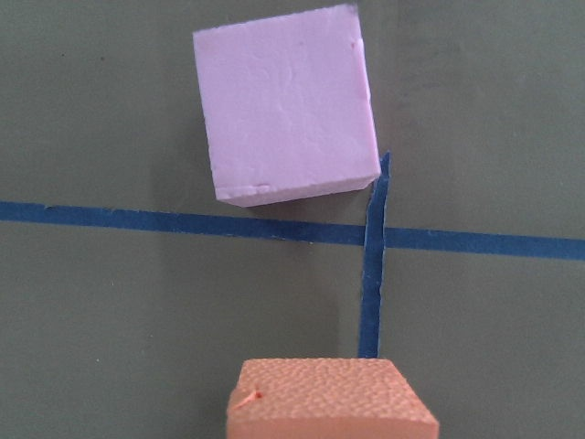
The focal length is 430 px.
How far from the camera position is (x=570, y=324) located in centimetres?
19.8

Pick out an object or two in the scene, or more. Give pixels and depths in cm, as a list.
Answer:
- orange block (329, 397): 12.2 cm
- pink block (284, 105): 14.9 cm

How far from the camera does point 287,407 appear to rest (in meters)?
0.116

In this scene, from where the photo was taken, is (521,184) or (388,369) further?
(521,184)

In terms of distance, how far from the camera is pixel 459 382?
0.200 meters

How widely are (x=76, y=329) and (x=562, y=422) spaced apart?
23.7cm

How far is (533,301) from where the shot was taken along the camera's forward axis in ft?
0.652

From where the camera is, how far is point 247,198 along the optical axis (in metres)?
0.157

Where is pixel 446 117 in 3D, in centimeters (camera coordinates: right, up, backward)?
(7.3, 5.0, -20.2)

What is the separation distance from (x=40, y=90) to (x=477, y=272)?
0.232m

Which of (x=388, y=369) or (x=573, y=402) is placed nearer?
(x=388, y=369)

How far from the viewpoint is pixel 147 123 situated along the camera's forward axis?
0.687ft

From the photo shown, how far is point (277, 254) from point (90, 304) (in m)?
0.096

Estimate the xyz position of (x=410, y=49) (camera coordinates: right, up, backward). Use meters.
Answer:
(0.056, 0.082, -0.203)

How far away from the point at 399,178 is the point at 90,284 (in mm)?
160

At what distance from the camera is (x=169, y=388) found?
20.7 cm

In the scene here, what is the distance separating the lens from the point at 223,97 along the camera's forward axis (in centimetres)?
15.0

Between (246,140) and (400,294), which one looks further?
(400,294)
